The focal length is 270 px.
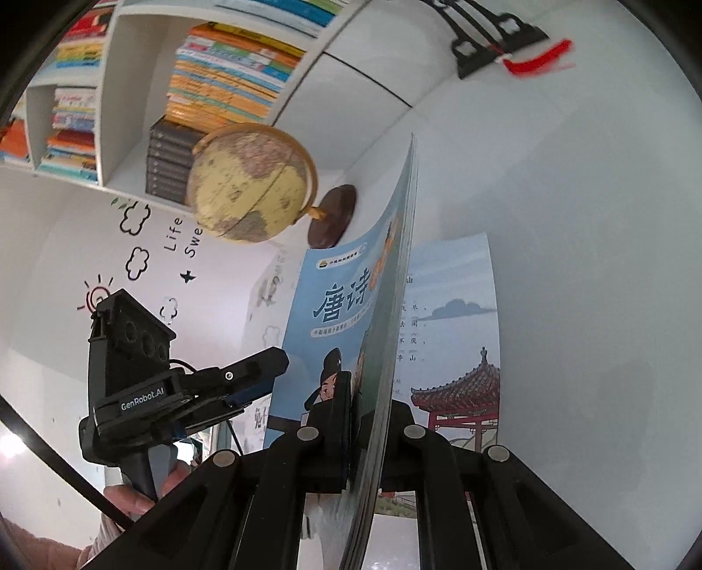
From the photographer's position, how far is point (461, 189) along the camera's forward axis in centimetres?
22.4

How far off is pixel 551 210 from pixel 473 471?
17.6cm

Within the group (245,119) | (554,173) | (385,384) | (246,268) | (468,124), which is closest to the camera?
(385,384)

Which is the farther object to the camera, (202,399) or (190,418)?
(190,418)

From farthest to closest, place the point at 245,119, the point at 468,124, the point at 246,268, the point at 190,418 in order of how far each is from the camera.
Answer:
the point at 246,268 > the point at 245,119 > the point at 468,124 > the point at 190,418

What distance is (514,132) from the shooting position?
0.18 metres

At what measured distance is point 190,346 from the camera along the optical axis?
1415 mm

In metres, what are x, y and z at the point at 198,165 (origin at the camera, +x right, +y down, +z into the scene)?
(-0.215, -0.200, 0.287)

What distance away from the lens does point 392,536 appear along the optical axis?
173 millimetres

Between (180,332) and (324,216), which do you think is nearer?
(324,216)

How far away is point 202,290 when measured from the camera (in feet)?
5.13

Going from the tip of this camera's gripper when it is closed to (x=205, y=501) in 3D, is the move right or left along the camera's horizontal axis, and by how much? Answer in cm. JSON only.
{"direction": "left", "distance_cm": 3.8}

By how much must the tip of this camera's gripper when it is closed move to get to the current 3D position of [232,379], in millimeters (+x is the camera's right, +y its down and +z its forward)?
(-75, 5, 20)

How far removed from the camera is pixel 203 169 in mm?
282

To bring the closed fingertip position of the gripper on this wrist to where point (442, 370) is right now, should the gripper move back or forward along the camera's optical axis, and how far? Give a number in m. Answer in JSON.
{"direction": "forward", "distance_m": 0.060}

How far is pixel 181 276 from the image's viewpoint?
1495mm

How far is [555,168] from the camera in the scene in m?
0.14

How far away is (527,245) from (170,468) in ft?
0.98

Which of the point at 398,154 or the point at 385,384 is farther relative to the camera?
the point at 398,154

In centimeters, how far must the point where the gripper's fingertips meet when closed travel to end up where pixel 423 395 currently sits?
8.5

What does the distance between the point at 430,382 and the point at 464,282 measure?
82mm

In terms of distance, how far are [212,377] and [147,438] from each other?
0.09m

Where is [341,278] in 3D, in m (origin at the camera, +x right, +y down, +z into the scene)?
(-0.010, -0.024, 0.204)

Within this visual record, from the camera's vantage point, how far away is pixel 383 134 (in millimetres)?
394

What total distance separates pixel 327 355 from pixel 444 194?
0.628 feet

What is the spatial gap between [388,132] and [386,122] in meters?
0.02

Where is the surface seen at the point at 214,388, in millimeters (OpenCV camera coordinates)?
(-83, 46, 141)
